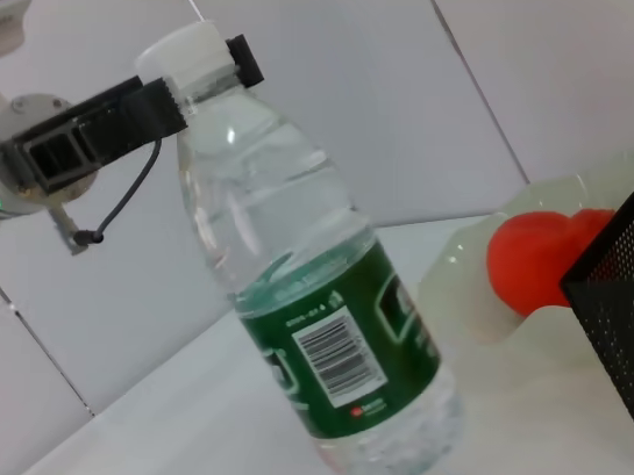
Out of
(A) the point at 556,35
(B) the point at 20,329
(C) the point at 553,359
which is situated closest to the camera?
(C) the point at 553,359

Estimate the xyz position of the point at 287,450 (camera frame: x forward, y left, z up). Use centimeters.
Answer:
(52.4, 2.1, -15.7)

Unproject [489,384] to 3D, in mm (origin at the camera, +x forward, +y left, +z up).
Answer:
(454, -110, -95)

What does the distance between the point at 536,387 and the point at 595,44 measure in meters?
0.26

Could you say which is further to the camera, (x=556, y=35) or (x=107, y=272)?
(x=107, y=272)

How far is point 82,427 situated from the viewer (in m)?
0.85

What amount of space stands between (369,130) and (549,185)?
0.952ft

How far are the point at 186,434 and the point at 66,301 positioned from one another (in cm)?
29.6

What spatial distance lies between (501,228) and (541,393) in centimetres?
12.5

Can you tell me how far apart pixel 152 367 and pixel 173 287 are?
106 mm

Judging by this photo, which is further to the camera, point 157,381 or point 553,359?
point 157,381

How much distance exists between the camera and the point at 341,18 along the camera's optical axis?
28.56 inches

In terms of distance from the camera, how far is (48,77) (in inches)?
33.55

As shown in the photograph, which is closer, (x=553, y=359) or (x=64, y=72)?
(x=553, y=359)

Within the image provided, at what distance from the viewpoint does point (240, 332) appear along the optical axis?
843 millimetres

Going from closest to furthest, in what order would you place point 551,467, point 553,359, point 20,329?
point 551,467, point 553,359, point 20,329

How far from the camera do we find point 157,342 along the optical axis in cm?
91.7

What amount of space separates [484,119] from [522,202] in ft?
0.41

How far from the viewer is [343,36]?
74.0 centimetres

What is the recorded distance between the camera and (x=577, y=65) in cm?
54.6

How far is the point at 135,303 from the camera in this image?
0.90 meters

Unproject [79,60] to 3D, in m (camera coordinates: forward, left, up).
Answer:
(0.869, 0.291, 0.217)

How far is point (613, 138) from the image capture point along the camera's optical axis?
1.843 ft
